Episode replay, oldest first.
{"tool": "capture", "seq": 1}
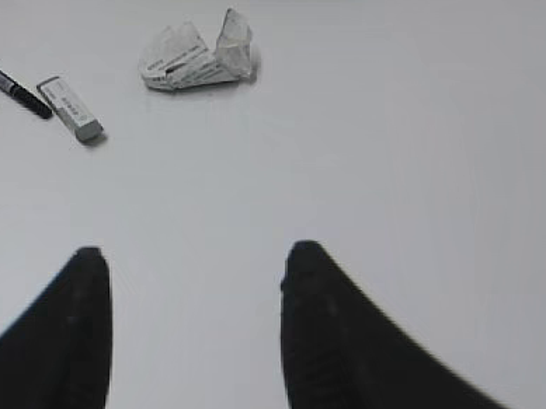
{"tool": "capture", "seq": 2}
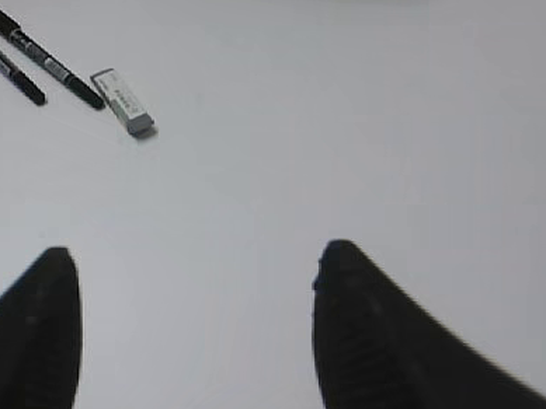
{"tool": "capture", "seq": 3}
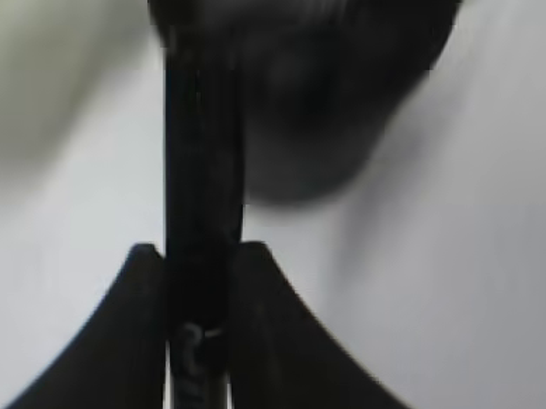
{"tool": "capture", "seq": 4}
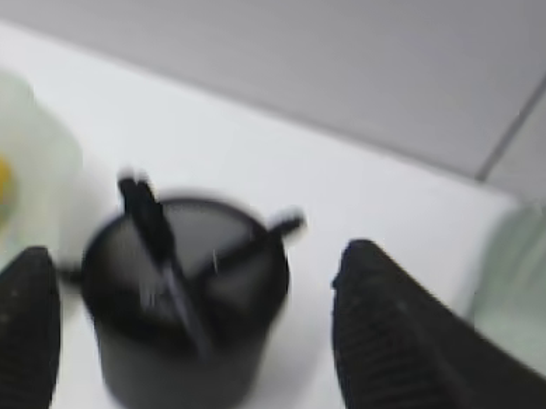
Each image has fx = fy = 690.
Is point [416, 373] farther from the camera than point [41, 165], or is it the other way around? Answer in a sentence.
Between point [416, 373] and point [41, 165], the greater distance from the camera belongs to point [41, 165].
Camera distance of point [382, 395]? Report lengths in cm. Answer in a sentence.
Point [382, 395] lies at roughly 10.1cm from the camera.
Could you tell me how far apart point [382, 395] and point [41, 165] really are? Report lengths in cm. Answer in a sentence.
The real-world distance between point [382, 395] and point [41, 165] is approximately 34.1cm.
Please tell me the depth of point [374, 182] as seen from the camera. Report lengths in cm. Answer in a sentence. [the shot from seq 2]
The camera's distance to point [374, 182] comes out to 40.2cm.
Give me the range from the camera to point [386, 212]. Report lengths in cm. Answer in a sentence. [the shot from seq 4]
Point [386, 212] has a depth from the camera of 44.0cm.
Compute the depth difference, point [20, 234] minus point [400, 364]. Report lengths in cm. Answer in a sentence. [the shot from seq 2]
The depth of point [20, 234] minus the depth of point [400, 364] comes out to 27.9cm.
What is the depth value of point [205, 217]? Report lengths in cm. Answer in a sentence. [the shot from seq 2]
Point [205, 217] sits 37.9cm from the camera.
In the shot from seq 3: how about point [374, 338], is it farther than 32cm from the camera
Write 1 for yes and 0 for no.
0
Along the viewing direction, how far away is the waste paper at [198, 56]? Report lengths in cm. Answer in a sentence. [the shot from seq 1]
The waste paper at [198, 56] is at a depth of 42.2cm.
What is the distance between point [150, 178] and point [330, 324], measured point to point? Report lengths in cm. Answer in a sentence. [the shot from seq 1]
The 3D distance between point [150, 178] and point [330, 324] comes to 30.8cm.
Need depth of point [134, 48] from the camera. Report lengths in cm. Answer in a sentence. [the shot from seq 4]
The camera depth at point [134, 48] is 48.9cm.
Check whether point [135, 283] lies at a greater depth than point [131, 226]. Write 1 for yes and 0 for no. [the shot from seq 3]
0
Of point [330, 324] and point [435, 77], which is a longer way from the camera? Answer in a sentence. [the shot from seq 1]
Of point [330, 324] and point [435, 77], the one with the larger depth is point [435, 77].
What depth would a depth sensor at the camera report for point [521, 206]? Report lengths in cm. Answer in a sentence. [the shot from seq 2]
From the look of it, point [521, 206] is 40.2cm from the camera.
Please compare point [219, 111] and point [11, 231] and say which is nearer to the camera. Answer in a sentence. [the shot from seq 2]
Of point [219, 111] and point [11, 231], nearest the camera position is point [11, 231].
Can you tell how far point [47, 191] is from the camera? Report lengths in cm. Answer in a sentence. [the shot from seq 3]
Relative to the camera, point [47, 191] sits at a depth of 21.7cm.
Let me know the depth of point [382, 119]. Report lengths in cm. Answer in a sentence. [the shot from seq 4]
The image puts point [382, 119] at a depth of 45.3cm.
